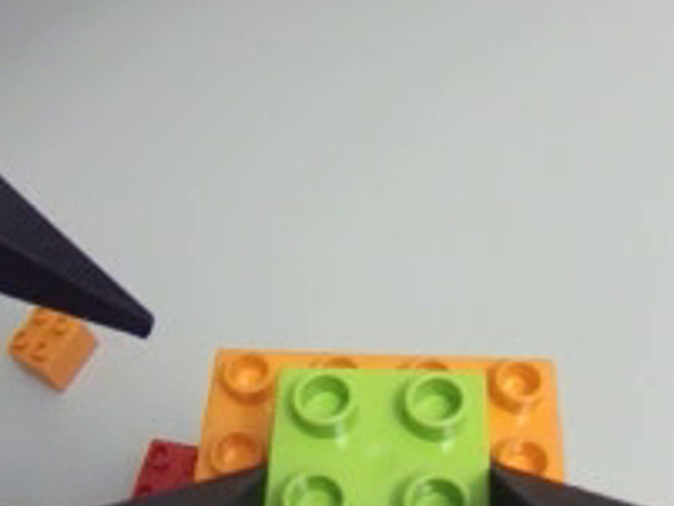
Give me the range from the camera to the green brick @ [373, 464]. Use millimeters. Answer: 107
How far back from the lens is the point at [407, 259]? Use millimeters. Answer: 358
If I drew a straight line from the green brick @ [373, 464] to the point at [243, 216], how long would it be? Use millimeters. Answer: 300
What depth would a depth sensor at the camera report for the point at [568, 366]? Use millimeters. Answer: 302
